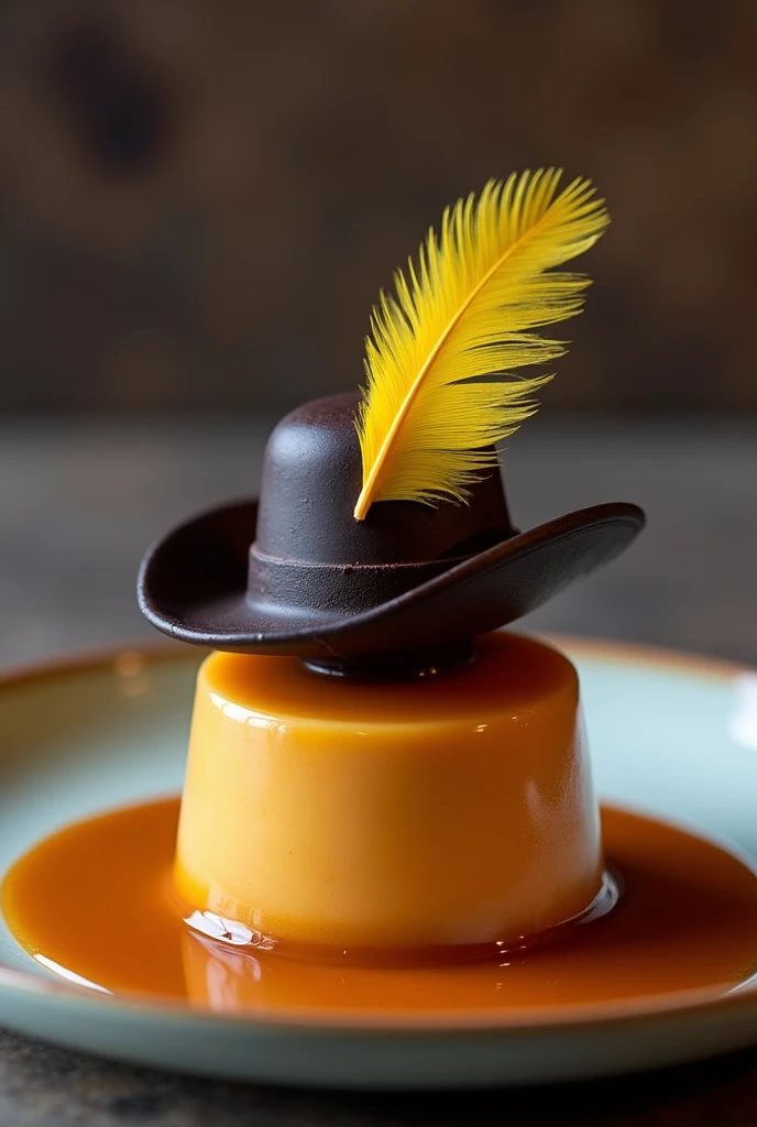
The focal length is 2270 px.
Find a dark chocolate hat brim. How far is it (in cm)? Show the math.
Location: (404, 622)
Opposite edges: (142, 604), (637, 532)
Apparent span = √((637 - 142)² + (604 - 532)²) = 500 px
Real span ≈ 8.1 cm
Distance from the camera = focal length · real span / apparent span = 2270 · 8.1 / 500 = 36.8 cm
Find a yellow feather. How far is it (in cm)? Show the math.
Location: (470, 337)
Opposite edges: (362, 520), (558, 172)
Apparent span = √((558 - 362)² + (520 - 172)²) = 399 px
Real span ≈ 6.6 cm
Distance from the camera = focal length · real span / apparent span = 2270 · 6.6 / 399 = 37.5 cm
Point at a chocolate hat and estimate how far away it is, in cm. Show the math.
Location: (362, 564)
Opposite edges: (142, 567), (639, 529)
Apparent span = √((639 - 142)² + (567 - 529)²) = 498 px
Real span ≈ 8.1 cm
Distance from the camera = focal length · real span / apparent span = 2270 · 8.1 / 498 = 36.9 cm
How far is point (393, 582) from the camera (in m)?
0.366
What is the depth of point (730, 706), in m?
0.462
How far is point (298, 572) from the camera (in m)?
0.372
